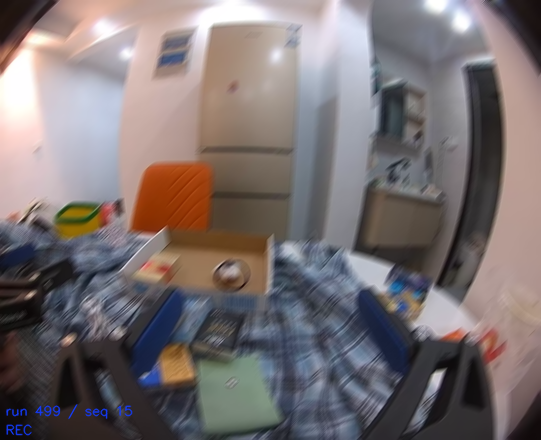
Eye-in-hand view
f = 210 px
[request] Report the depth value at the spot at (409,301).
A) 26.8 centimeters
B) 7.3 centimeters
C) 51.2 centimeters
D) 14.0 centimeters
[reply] A)
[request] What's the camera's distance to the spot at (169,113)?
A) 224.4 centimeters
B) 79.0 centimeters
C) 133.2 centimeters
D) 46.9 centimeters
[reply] C)
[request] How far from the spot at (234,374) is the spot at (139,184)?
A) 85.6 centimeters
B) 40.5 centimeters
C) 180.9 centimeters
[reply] C)
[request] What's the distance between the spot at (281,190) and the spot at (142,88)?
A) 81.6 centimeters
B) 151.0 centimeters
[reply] B)
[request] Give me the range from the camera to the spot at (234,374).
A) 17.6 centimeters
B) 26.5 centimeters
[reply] A)
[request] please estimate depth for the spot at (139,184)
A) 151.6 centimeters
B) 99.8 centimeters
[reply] A)
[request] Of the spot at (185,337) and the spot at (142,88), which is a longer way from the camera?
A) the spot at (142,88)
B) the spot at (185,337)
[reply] A)
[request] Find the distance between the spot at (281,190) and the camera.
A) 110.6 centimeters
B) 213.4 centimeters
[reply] A)
